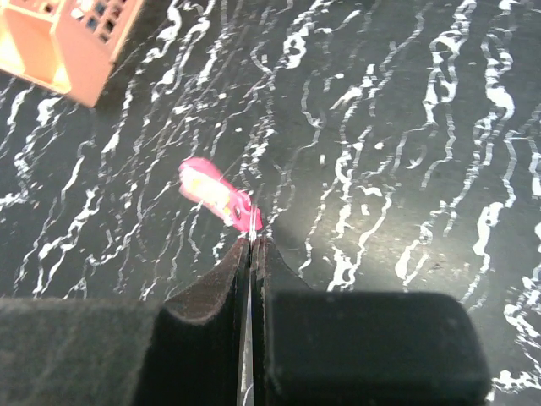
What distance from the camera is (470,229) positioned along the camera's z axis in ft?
1.019

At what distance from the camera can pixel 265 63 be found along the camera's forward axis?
386 millimetres

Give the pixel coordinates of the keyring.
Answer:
(218, 194)

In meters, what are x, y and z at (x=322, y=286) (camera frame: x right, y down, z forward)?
(0.052, 0.081, 0.335)

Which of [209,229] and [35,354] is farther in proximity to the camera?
[209,229]

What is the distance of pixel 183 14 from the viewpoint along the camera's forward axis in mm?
423

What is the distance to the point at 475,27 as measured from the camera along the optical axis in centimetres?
33.6

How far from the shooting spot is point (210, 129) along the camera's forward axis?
39.0cm

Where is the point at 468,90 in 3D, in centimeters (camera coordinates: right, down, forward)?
(19.7, -11.6, 32.9)

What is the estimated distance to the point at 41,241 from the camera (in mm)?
424

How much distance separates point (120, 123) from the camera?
421 millimetres

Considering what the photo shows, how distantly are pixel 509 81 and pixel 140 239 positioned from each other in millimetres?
424

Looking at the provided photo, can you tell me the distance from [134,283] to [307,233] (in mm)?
209

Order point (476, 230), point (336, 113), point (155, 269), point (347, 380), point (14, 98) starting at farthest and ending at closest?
point (14, 98) > point (155, 269) > point (336, 113) > point (476, 230) > point (347, 380)

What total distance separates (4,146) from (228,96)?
33.6 cm

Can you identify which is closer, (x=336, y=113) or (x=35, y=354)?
(x=35, y=354)

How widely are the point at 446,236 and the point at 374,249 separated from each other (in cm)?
6.7

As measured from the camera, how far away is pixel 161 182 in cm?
39.5
